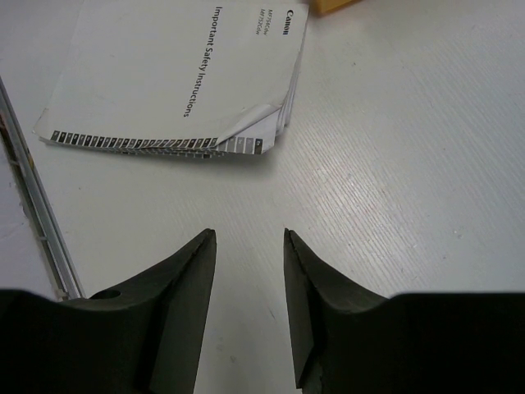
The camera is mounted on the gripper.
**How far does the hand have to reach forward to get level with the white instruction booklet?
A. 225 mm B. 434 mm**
A

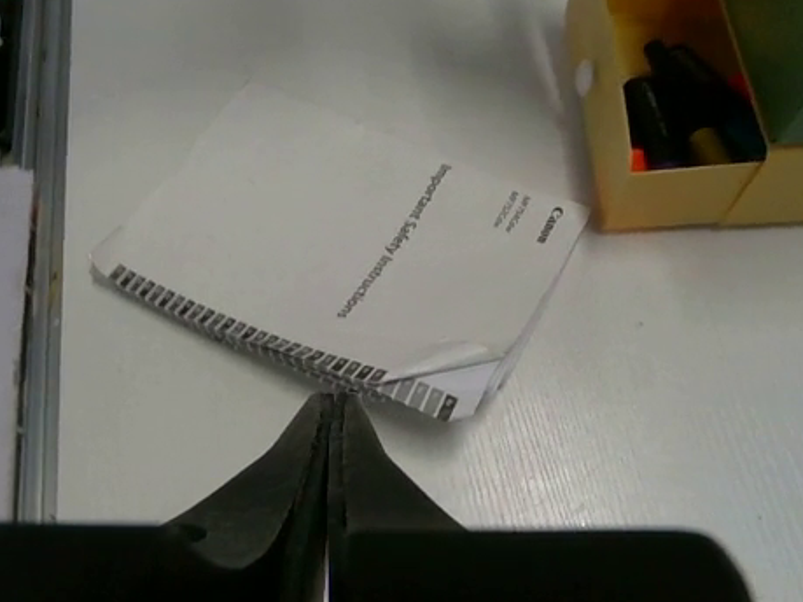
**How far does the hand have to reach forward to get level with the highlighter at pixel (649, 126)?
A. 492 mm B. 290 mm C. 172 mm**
B

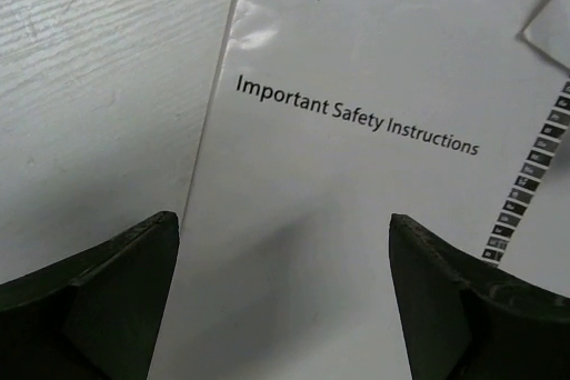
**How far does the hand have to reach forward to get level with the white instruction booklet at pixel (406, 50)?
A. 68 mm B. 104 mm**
B

